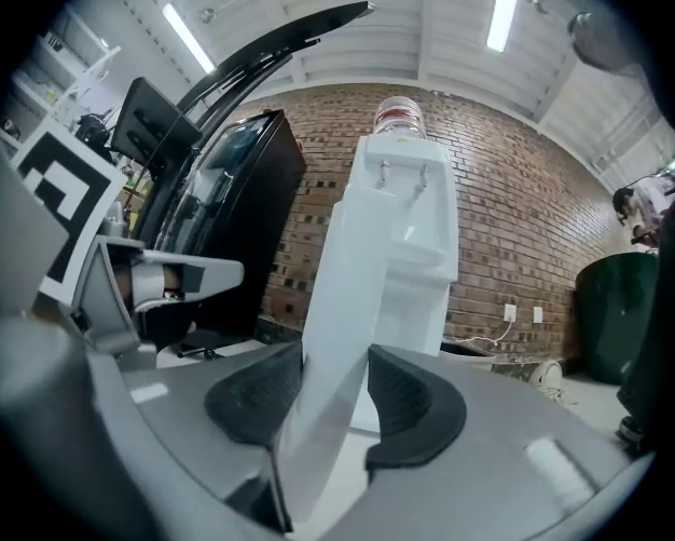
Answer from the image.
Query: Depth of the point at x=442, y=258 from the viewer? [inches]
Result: 12.4 in
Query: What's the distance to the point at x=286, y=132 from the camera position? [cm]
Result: 60.1 cm
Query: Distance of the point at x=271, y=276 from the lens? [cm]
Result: 79.7 cm
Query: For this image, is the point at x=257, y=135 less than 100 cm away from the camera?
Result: yep
